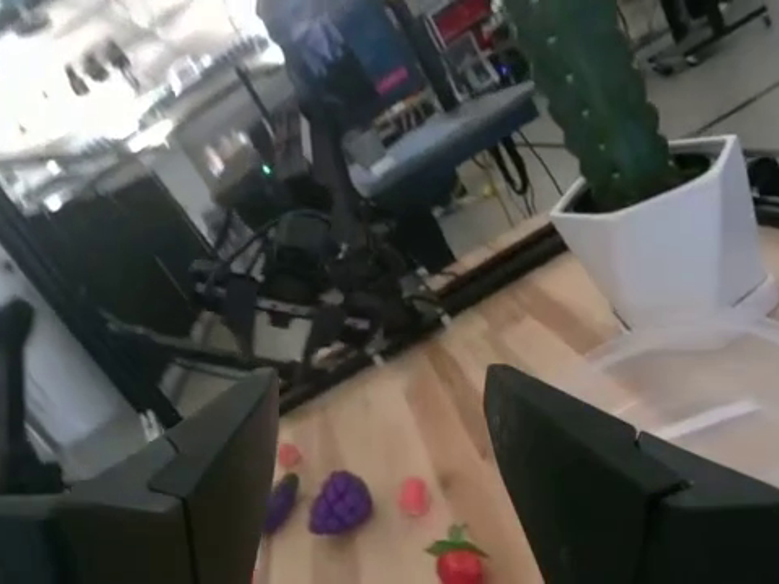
Query: How far away from the viewer does the fruit @ (343, 508) sit in cm?
Result: I'd say 46.1 cm.
Query: To grasp the fruit @ (343, 508), what opening width is needed in cm?
Result: That'd be about 4.7 cm.
